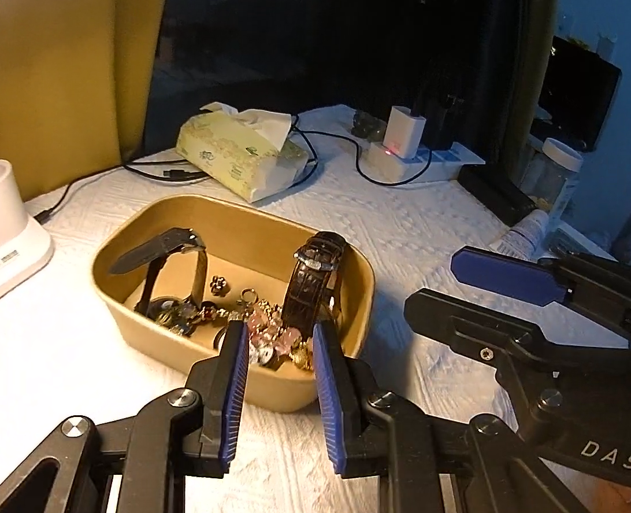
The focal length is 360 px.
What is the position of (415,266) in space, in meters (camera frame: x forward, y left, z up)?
(0.323, -0.093, -0.010)

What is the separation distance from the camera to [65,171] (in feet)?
1.00

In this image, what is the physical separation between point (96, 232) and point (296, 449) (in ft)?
0.82

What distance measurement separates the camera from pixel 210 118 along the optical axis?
0.35 meters

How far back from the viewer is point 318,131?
1.718 ft

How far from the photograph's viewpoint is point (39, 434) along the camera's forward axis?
5.55 inches

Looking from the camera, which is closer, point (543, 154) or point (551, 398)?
point (551, 398)

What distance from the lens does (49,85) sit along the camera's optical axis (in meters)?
0.23

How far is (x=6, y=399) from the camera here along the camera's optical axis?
5.74 inches

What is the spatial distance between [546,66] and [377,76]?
0.48 m

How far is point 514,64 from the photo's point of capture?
74.4cm

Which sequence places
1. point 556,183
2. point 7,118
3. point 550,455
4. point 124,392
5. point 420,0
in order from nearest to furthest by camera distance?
point 550,455 < point 124,392 < point 7,118 < point 556,183 < point 420,0

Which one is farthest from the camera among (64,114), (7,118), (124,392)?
(64,114)

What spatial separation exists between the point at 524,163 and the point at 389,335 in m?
0.91

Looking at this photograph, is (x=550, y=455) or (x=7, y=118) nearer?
(x=550, y=455)

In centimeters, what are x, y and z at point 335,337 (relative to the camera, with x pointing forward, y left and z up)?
(11.1, -0.7, -2.6)

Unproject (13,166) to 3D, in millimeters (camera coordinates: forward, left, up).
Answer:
(252, 300, 86)

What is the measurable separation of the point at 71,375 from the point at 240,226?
6.31 inches

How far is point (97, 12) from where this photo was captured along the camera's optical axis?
8.48 inches

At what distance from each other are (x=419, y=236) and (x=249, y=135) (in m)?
0.20

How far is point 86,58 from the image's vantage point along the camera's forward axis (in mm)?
242

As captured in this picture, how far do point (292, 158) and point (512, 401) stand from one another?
317 mm

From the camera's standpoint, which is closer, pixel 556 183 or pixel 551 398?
pixel 551 398
